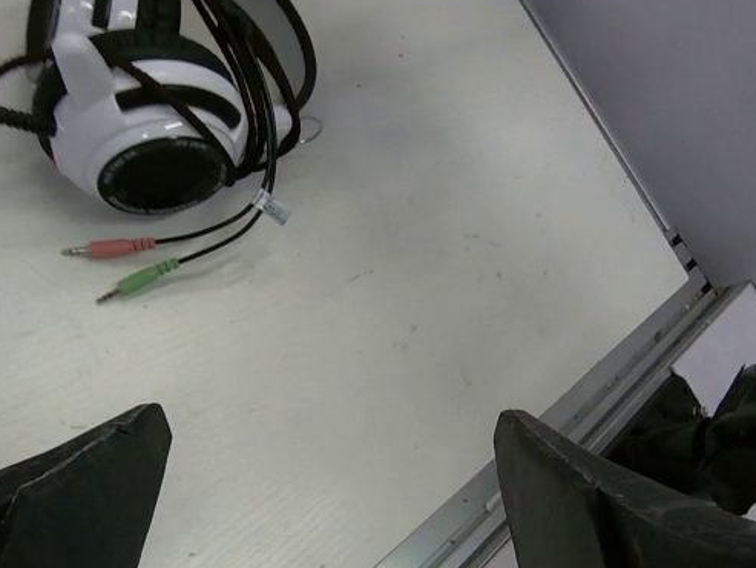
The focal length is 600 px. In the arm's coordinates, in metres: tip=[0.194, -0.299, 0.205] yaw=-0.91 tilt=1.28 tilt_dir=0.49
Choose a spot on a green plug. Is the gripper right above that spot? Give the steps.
Green plug: pixel (135, 281)
Where the gripper would land: (155, 499)
Gap right in the picture ≈ -0.025 m
Gap up in the picture ≈ 0.113 m
Picture right, in the arm's axes = (cos(yaw), sin(yaw)) = (cos(-0.91), sin(-0.91)) = (0.614, -0.790)
Picture up, in the arm's axes = (-sin(yaw), cos(yaw)) = (0.790, 0.614)
Move = gap right · picture right + gap up · picture up = -0.025 · (0.614, -0.790) + 0.113 · (0.790, 0.614) = (0.074, 0.089) m
Target = tip + move = (0.194, -0.299) + (0.074, 0.089) = (0.268, -0.210) m
Length of the move = √(0.074² + 0.089²) = 0.116 m
Lined up (within 0.02 m)? 0.116 ≥ 0.02, so no
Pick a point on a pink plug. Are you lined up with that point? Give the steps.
Pink plug: pixel (103, 249)
Where the gripper would land: (155, 499)
Gap right in the picture ≈ -0.043 m
Gap up in the picture ≈ 0.129 m
Picture right, in the arm's axes = (cos(yaw), sin(yaw)) = (cos(-0.91), sin(-0.91)) = (0.614, -0.790)
Picture up, in the arm's axes = (-sin(yaw), cos(yaw)) = (0.790, 0.614)
Move = gap right · picture right + gap up · picture up = -0.043 · (0.614, -0.790) + 0.129 · (0.790, 0.614) = (0.076, 0.113) m
Target = tip + move = (0.194, -0.299) + (0.076, 0.113) = (0.270, -0.186) m
Length of the move = √(0.076² + 0.113²) = 0.136 m
Lined up (within 0.02 m)? 0.136 ≥ 0.02, so no
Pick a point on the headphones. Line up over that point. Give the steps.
Headphones: pixel (140, 118)
Where the gripper would land: (155, 499)
Gap right in the picture ≈ -0.044 m
Gap up in the picture ≈ 0.156 m
Picture right, in the arm's axes = (cos(yaw), sin(yaw)) = (cos(-0.91), sin(-0.91)) = (0.614, -0.790)
Picture up, in the arm's axes = (-sin(yaw), cos(yaw)) = (0.790, 0.614)
Move = gap right · picture right + gap up · picture up = -0.044 · (0.614, -0.790) + 0.156 · (0.790, 0.614) = (0.096, 0.131) m
Target = tip + move = (0.194, -0.299) + (0.096, 0.131) = (0.290, -0.168) m
Length of the move = √(0.096² + 0.131²) = 0.162 m
Lined up to begin with (within 0.02 m)? 0.162 ≥ 0.02, so no
